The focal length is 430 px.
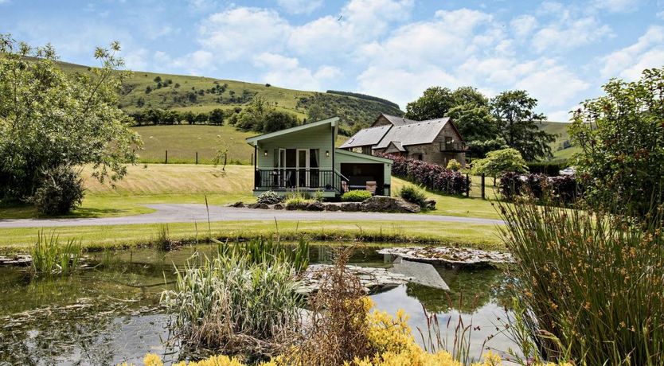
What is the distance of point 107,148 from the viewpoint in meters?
22.6

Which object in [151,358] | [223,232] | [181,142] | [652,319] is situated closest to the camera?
[151,358]

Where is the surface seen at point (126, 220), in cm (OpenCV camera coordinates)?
(-755, 139, 1580)

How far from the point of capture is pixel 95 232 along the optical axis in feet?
40.9

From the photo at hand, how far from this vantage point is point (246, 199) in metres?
27.6

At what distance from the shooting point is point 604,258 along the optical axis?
10.7ft

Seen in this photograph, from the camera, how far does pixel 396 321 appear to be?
3.76 m

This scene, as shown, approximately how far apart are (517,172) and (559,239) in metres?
33.6

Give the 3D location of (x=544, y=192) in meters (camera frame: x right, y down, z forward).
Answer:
(2.07, 0.10, 4.19)

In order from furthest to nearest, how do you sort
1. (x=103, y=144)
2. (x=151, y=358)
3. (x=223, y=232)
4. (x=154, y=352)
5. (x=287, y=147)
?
(x=287, y=147) > (x=103, y=144) > (x=223, y=232) > (x=154, y=352) > (x=151, y=358)

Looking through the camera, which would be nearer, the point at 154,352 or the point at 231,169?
the point at 154,352

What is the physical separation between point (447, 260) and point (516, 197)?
19.9 feet

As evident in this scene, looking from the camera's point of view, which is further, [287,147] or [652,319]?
[287,147]

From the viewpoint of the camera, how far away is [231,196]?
29.3 meters

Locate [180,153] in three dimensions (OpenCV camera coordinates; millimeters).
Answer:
(-18740, -3689, 53000)

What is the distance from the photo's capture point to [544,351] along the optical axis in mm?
4449

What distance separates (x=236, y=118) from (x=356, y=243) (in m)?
79.1

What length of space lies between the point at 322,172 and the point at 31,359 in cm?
2292

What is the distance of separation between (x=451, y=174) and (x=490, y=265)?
78.2 feet

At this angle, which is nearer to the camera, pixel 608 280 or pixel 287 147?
pixel 608 280

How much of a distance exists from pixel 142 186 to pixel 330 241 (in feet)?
70.2

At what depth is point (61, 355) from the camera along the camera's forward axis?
457 centimetres

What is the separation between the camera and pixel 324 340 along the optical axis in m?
2.92
